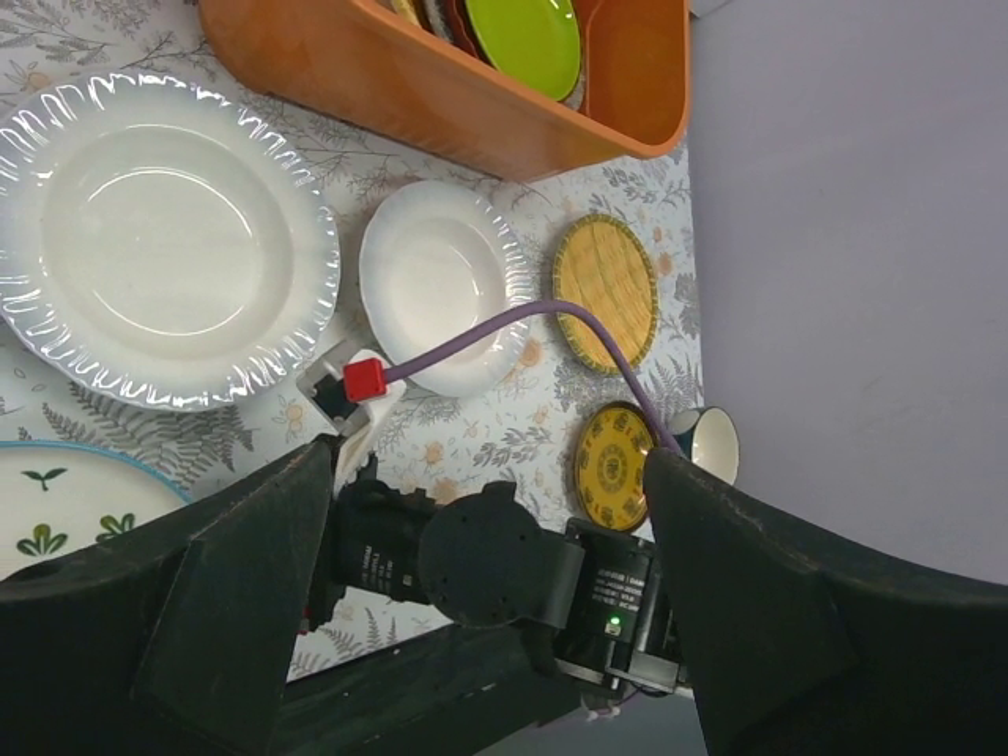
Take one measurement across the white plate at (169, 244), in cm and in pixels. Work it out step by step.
True span ≈ 20.6 cm
Edge pixels: (170, 76), (170, 408)
Apparent span = 408 - 76 = 332 px
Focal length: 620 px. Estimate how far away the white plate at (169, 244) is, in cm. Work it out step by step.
Depth = focal length · true span / apparent span = 620 · 20.6 / 332 = 38.5 cm
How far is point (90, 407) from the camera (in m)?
0.376
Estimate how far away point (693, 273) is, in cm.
84.2
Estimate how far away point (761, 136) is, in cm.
82.0
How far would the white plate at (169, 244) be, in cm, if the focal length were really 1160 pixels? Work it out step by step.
Depth = focal length · true span / apparent span = 1160 · 20.6 / 332 = 72.0 cm
